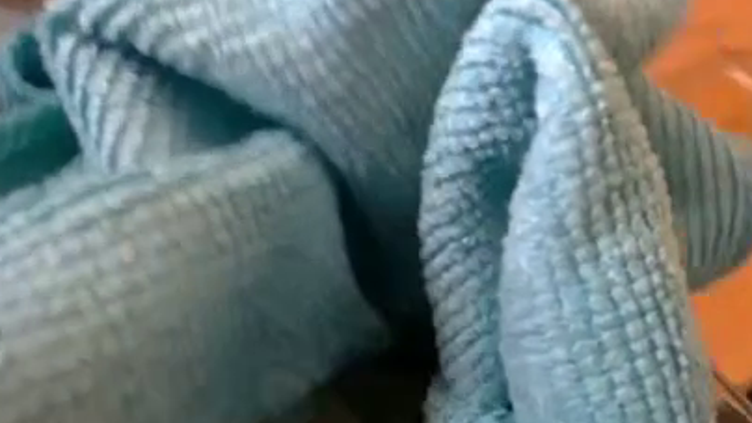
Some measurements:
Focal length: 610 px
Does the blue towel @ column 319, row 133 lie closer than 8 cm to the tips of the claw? Yep
